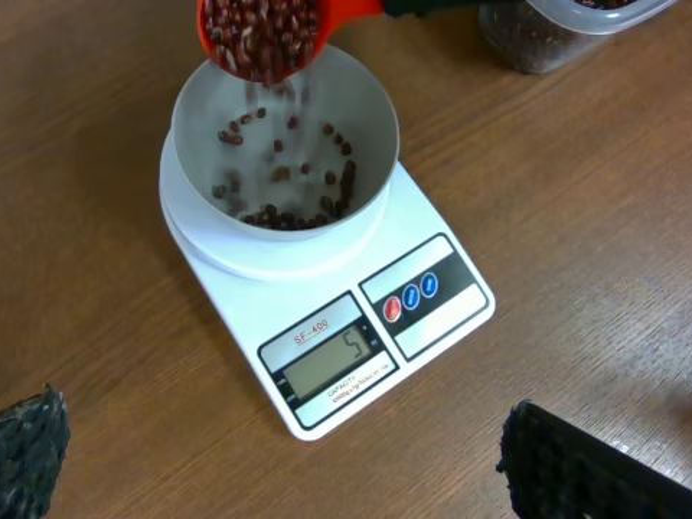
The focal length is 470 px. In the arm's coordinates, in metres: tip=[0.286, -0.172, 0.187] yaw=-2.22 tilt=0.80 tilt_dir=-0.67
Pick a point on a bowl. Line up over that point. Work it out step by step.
Bowl: pixel (339, 95)
Spot straight below the gripper: (280, 427)
Offset right in the picture ≈ 0.031 m
Offset up in the picture ≈ 0.188 m
Picture right, in the arm's axes = (cos(yaw), sin(yaw)) = (cos(-2.22), sin(-2.22)) = (-0.605, -0.797)
Picture up, in the arm's axes = (-sin(yaw), cos(yaw)) = (0.797, -0.605)
Move = offset right · picture right + offset up · picture up = 0.031 · (-0.605, -0.797) + 0.188 · (0.797, -0.605) = (0.131, -0.138) m
New position = tip + move = (0.286, -0.172) + (0.131, -0.138) = (0.417, -0.310) m
Length of the move = √(0.131² + (-0.138)²) = 0.190 m
Already lined up (within 0.02 m)? 0.190 ≥ 0.02, so no
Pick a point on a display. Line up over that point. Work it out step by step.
Display: pixel (336, 355)
Spot straight below the gripper: (280, 427)
Offset right in the picture ≈ 0.033 m
Offset up in the picture ≈ 0.041 m
Picture right, in the arm's axes = (cos(yaw), sin(yaw)) = (cos(-2.22), sin(-2.22)) = (-0.605, -0.797)
Picture up, in the arm's axes = (-sin(yaw), cos(yaw)) = (0.797, -0.605)
Move = offset right · picture right + offset up · picture up = 0.033 · (-0.605, -0.797) + 0.041 · (0.797, -0.605) = (0.013, -0.051) m
New position = tip + move = (0.286, -0.172) + (0.013, -0.051) = (0.299, -0.223) m
Length of the move = √(0.013² + (-0.051)²) = 0.053 m
Already lined up (within 0.02 m)? 0.053 ≥ 0.02, so no
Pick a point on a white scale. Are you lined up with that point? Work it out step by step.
White scale: pixel (348, 303)
Spot straight below the gripper: (280, 427)
Offset right in the picture ≈ 0.040 m
Offset up in the picture ≈ 0.072 m
Picture right, in the arm's axes = (cos(yaw), sin(yaw)) = (cos(-2.22), sin(-2.22)) = (-0.605, -0.797)
Picture up, in the arm's axes = (-sin(yaw), cos(yaw)) = (0.797, -0.605)
Move = offset right · picture right + offset up · picture up = 0.040 · (-0.605, -0.797) + 0.072 · (0.797, -0.605) = (0.033, -0.075) m
New position = tip + move = (0.286, -0.172) + (0.033, -0.075) = (0.319, -0.247) m
Length of the move = √(0.033² + (-0.075)²) = 0.082 m
Lined up (within 0.02 m)? 0.082 ≥ 0.02, so no
